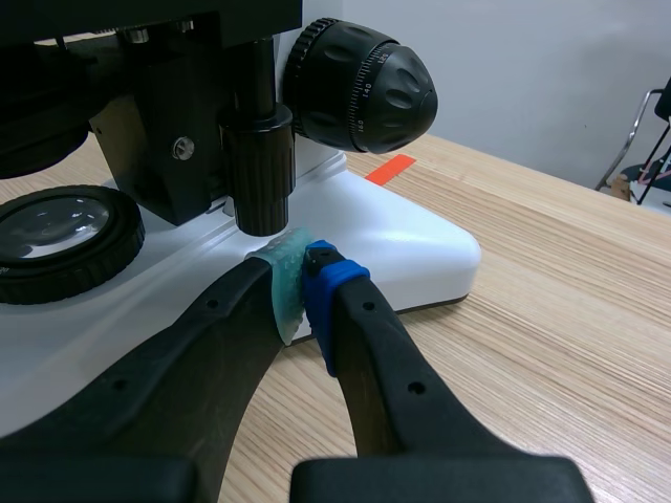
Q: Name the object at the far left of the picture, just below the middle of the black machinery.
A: A round glass lens in a black ring
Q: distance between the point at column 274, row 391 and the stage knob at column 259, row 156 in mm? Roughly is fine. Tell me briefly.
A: 123mm or so.
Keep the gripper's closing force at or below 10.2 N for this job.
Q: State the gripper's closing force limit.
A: 10.2 N
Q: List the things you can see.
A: I can see a microscope-like instrument with a white base and black knobs, a round glass lens in a black ring, gripper fingers with teal and blue tips, a red-orange strip, a wooden table and part of a chair-like metal frame.
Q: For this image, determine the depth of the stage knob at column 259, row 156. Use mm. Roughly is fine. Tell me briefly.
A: 140mm, roughly.
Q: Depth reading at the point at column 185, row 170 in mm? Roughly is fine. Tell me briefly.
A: Estimated at 172mm.
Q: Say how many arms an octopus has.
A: An octopus has eight arms.
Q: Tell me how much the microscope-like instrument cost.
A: I can't tell its price from the photo.
